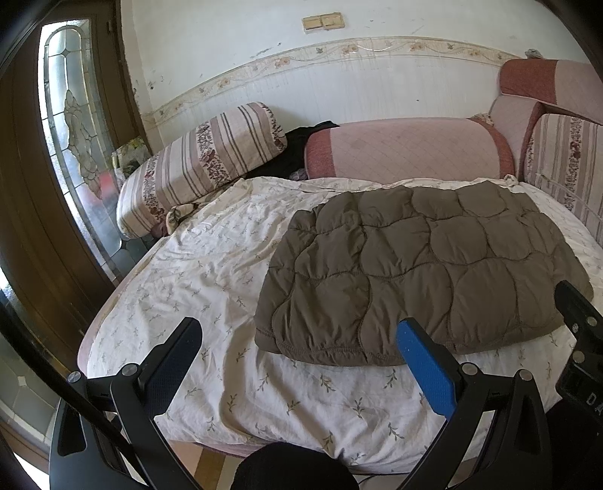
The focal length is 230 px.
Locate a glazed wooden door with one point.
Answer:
(72, 143)

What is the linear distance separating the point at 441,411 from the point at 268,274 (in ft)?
0.903

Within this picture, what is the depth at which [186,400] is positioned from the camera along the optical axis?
9.26 inches

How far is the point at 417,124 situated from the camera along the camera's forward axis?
2.163 ft

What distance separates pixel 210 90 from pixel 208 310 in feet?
3.464

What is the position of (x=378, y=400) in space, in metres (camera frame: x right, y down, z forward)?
(0.086, 0.164, 0.208)

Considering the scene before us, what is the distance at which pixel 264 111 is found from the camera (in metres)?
0.729

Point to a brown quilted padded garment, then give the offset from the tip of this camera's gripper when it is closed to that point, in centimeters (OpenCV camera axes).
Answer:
[422,271], offset (14.1, -1.2, 11.0)

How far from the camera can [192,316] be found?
0.381m

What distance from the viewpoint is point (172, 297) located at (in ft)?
1.429

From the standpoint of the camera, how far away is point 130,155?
85.4cm

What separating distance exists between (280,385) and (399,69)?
1.127 m

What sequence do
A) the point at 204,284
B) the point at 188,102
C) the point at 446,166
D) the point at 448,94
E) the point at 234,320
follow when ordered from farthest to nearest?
the point at 188,102 → the point at 448,94 → the point at 446,166 → the point at 204,284 → the point at 234,320

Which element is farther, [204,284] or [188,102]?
[188,102]

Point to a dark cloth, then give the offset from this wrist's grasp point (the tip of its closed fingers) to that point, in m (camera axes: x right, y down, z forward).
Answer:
(302, 147), offset (0.008, -0.433, 0.690)

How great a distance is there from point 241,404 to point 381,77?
112.8 centimetres

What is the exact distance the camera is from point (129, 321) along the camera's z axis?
38.5 cm

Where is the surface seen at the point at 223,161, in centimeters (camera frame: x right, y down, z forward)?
(-26.6, -31.6, 73.3)

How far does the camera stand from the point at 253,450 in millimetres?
190

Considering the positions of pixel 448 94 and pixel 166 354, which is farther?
pixel 448 94

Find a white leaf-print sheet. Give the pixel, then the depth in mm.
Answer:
(211, 287), 439 mm
